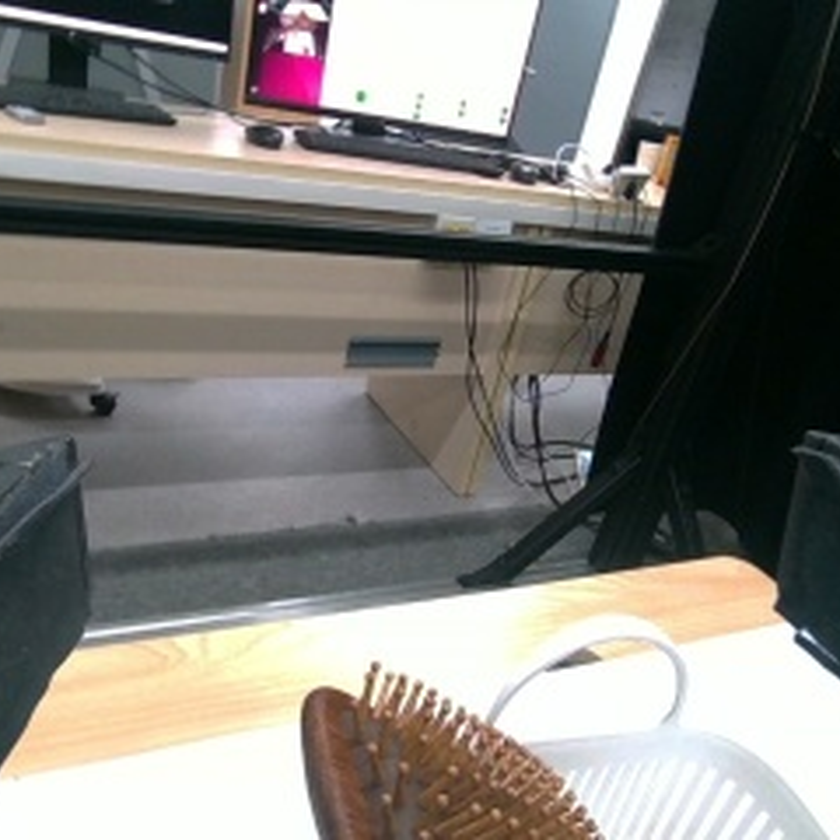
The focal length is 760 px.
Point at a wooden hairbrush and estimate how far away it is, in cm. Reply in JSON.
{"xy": [418, 775], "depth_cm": 20.4}
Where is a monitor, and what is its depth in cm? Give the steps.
Position in the image: (379, 61)
Endpoints: (243, 70), (526, 70)
Span in the image = 526 - 243 = 283 px
Physical span ≈ 62.9 cm
Depth = focal length · physical span / span in the image = 760 · 62.9 / 283 = 168.9 cm
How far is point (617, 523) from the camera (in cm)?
156.5
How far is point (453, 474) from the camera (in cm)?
186.6
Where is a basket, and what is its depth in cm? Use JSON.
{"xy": [666, 782], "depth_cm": 31.4}
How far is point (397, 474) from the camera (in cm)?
188.6
